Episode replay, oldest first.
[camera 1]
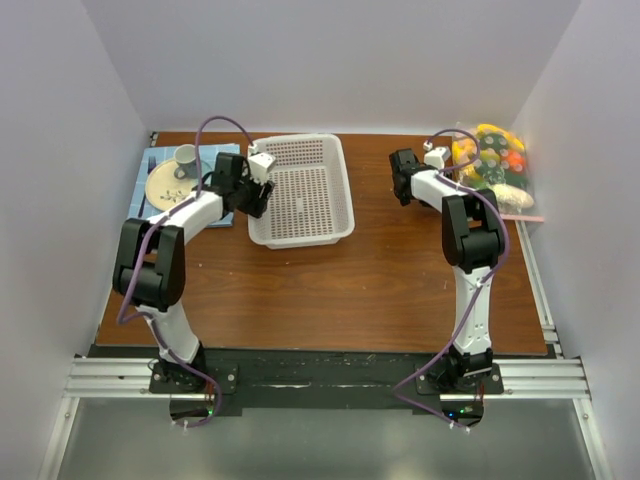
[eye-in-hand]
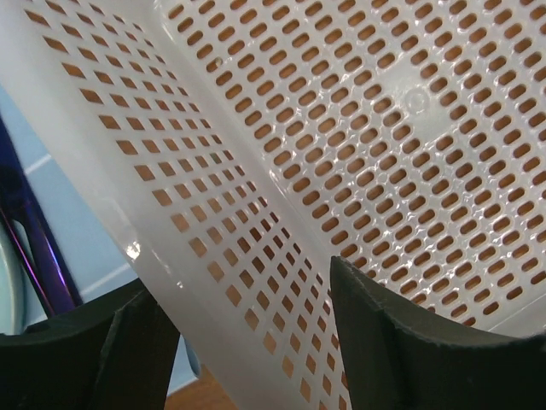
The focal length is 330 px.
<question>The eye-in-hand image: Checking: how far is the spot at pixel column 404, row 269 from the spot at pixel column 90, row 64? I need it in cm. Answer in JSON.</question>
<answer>{"answer_cm": 18.6}</answer>
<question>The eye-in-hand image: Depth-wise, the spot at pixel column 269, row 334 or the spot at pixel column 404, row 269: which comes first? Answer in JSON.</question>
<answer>{"answer": "spot at pixel column 269, row 334"}</answer>
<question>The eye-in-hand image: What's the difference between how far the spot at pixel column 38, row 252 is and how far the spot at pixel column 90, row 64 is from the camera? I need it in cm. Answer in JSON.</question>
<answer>{"answer_cm": 8.9}</answer>
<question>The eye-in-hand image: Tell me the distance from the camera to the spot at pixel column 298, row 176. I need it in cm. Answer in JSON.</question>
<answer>{"answer_cm": 19.8}</answer>
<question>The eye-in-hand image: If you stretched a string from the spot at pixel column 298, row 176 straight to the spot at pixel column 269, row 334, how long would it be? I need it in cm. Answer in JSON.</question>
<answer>{"answer_cm": 10.4}</answer>
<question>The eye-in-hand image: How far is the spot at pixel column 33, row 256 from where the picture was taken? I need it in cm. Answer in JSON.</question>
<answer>{"answer_cm": 20.6}</answer>
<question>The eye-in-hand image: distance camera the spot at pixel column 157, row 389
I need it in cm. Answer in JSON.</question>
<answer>{"answer_cm": 11.0}</answer>
